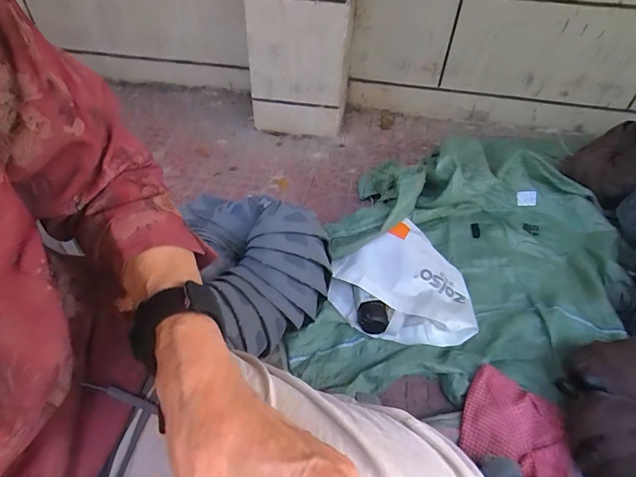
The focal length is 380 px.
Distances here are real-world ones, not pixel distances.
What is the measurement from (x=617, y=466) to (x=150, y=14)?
166.7 centimetres

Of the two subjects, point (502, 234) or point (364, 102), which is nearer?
point (502, 234)

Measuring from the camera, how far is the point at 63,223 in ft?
1.00

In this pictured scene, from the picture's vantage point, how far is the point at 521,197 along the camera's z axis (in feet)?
3.56

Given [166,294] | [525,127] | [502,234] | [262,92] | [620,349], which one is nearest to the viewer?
[166,294]

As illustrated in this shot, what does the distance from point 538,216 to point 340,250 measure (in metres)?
0.60

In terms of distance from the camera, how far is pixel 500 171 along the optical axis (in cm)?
110.2

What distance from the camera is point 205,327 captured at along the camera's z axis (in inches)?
8.87

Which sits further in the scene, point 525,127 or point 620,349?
point 525,127

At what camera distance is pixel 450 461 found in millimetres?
277

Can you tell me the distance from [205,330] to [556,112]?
1.54m

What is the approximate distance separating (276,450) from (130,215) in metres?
0.18

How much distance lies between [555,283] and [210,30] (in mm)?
1210

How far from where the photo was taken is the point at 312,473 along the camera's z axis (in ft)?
0.57

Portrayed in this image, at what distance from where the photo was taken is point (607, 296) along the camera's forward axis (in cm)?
84.9

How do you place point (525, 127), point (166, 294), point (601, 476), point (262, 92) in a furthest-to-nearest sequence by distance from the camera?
point (525, 127) → point (262, 92) → point (601, 476) → point (166, 294)

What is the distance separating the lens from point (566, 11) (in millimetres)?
1062

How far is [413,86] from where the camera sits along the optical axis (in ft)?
4.14

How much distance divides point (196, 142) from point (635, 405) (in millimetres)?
1218

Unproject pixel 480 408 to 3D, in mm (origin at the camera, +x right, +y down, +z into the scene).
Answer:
(283, 296, 669)

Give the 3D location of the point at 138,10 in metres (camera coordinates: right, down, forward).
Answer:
(-0.615, -0.784, 1.320)

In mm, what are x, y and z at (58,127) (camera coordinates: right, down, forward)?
(-150, -64, 222)

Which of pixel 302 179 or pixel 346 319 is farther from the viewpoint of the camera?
pixel 302 179
